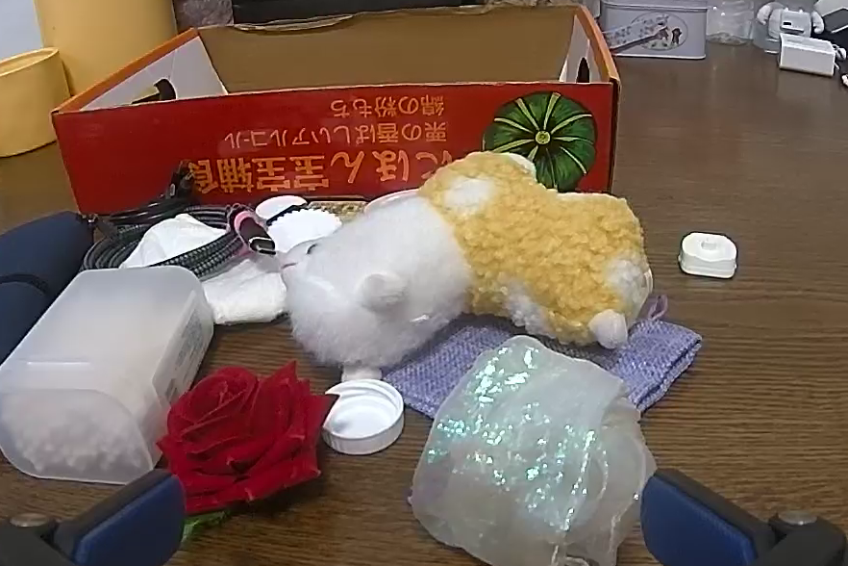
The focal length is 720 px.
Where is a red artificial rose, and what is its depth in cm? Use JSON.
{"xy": [237, 440], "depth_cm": 21.0}
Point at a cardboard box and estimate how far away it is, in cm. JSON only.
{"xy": [361, 106], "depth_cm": 36.3}
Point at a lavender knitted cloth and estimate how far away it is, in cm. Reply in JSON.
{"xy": [660, 348], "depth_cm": 25.7}
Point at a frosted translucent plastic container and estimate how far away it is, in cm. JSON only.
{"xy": [78, 405], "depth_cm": 21.8}
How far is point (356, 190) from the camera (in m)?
0.39
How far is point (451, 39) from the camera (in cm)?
55.6
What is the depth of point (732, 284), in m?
0.31
